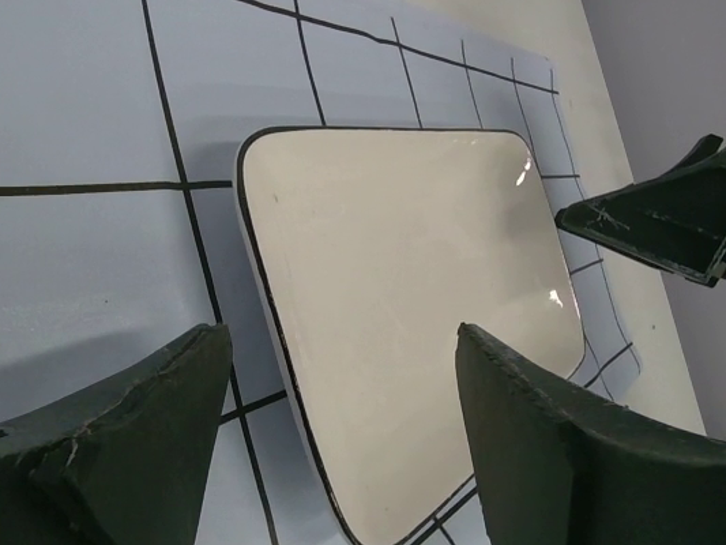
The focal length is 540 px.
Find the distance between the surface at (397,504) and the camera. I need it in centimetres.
about 20.2cm

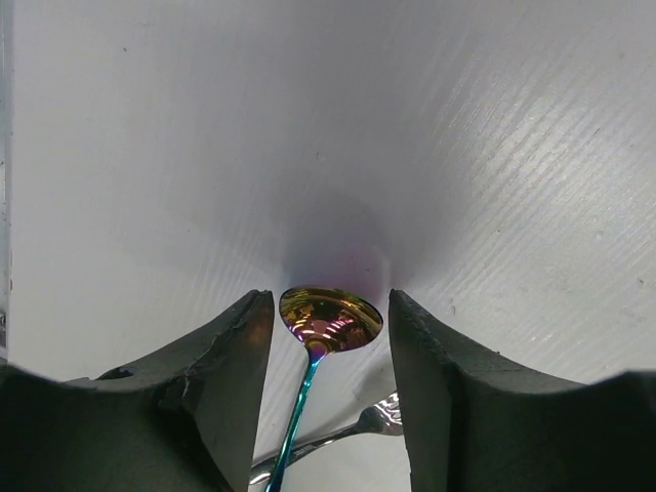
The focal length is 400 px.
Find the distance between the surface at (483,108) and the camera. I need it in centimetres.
about 11.6cm

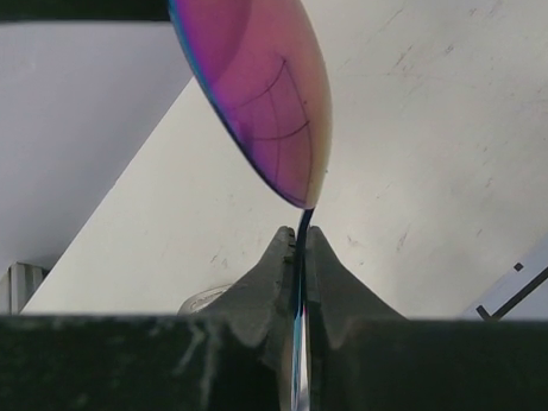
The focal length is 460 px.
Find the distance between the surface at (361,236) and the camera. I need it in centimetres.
about 21.8cm

